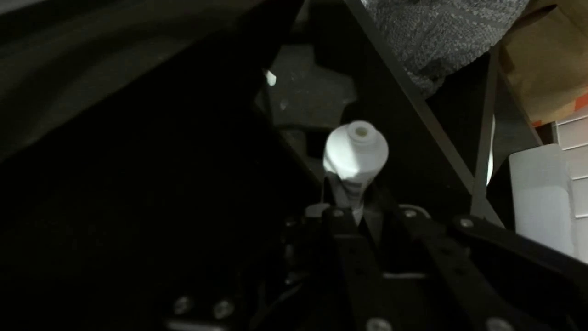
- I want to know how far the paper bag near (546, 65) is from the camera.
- 483 millimetres
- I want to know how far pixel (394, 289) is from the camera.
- 90 millimetres
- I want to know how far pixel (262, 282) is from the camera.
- 101 millimetres
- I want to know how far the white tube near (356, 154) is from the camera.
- 148 millimetres
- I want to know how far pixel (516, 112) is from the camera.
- 458 millimetres
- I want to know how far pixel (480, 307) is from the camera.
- 74 millimetres
